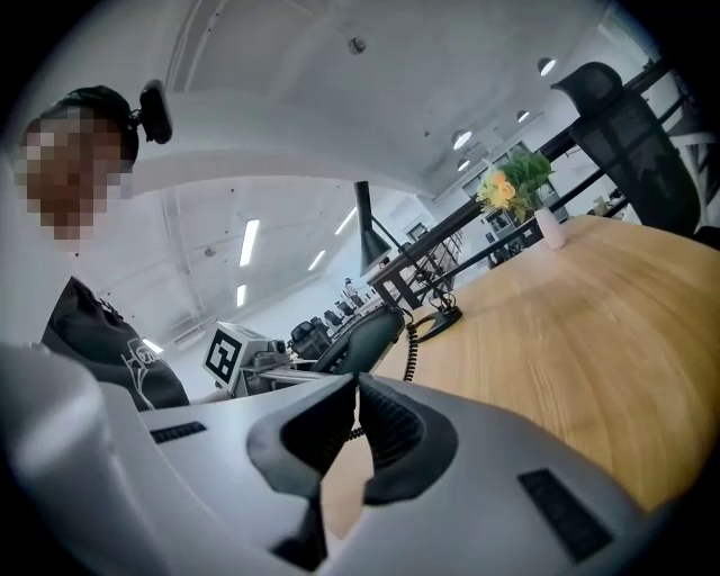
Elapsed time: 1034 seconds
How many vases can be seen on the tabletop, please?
There is one vase on the tabletop.
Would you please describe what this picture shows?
A wide-angle view past a grey gripper with black fingers shows a wooden table with flowers and a black lamp-like object, a person in dark clothing with a blurred face, and a bright office-like room behind.
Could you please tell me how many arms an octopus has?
Eight arms
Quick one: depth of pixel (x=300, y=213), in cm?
388.6 cm
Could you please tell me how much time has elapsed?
1034 seconds
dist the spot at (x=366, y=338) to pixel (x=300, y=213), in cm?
444.3 cm
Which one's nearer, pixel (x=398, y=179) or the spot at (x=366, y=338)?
the spot at (x=366, y=338)
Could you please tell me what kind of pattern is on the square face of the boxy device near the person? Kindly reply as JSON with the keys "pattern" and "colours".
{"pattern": "blocky square marker", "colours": ["black", "white"]}
